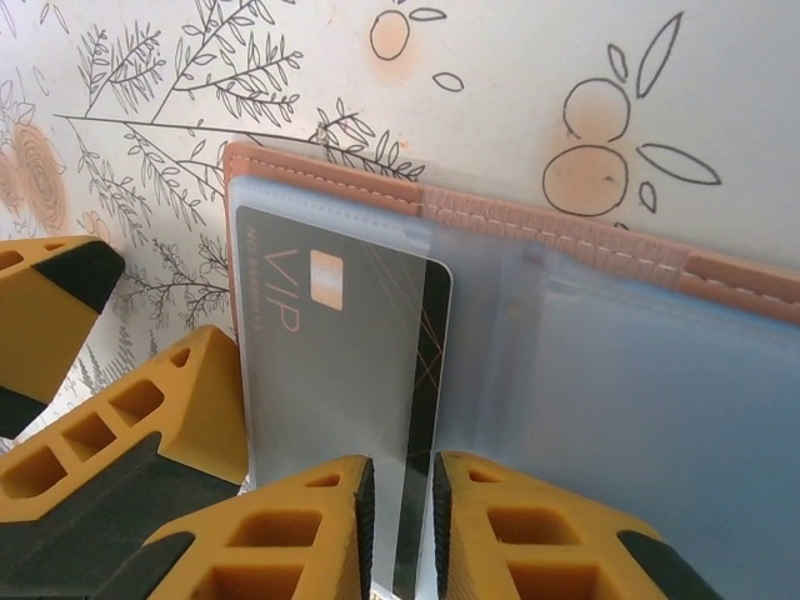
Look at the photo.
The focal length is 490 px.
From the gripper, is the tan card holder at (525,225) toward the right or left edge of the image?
Right.
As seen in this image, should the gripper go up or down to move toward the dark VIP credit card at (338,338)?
Up.
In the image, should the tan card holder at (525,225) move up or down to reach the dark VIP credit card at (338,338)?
Down.
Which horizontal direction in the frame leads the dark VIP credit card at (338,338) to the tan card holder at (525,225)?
Right.
